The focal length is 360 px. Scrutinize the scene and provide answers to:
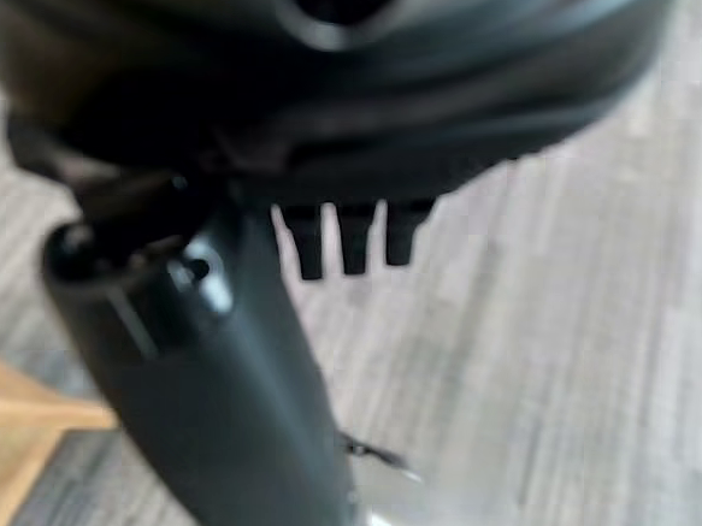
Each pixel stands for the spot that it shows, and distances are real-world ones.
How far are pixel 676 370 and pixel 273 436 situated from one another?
2.193 ft

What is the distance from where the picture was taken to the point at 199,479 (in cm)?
6.7

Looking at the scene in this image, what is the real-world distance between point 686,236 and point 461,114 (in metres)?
0.758

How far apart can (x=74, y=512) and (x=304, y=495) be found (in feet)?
2.052

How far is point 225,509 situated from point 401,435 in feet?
1.563

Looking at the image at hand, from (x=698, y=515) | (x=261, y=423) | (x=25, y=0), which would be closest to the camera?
(x=25, y=0)

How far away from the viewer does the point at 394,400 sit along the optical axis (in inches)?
20.29

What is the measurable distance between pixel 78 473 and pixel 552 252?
77.6 cm

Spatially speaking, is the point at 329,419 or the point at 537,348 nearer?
the point at 329,419

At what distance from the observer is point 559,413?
0.502 metres

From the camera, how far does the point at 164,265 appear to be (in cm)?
4.9

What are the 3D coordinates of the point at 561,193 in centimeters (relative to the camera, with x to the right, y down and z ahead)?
(35.8, -11.9, 61.9)

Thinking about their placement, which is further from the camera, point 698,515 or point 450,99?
point 698,515

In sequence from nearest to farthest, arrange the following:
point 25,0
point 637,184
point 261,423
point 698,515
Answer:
point 25,0 < point 261,423 < point 698,515 < point 637,184

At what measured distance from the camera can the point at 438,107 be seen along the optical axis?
0.049m

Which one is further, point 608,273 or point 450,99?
point 608,273

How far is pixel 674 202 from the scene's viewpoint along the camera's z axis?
0.609 meters

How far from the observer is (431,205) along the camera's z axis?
0.098 metres

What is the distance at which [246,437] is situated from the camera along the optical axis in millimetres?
64

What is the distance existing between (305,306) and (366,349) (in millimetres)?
117

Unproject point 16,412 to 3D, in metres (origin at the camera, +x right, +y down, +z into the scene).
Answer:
(-0.350, 0.156, 0.377)

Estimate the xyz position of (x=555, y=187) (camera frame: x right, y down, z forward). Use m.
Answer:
(0.350, -0.130, 0.622)

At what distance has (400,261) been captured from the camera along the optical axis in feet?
0.410
